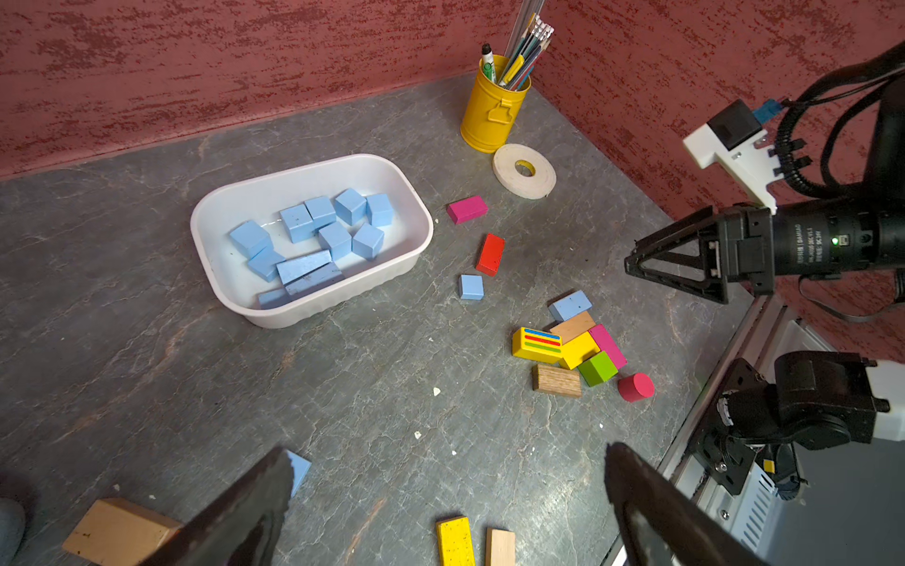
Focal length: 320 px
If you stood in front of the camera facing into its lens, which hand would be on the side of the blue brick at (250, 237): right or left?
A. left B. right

B

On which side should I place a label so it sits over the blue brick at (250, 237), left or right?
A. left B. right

A

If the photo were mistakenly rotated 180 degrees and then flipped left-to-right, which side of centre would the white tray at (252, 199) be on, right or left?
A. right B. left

B

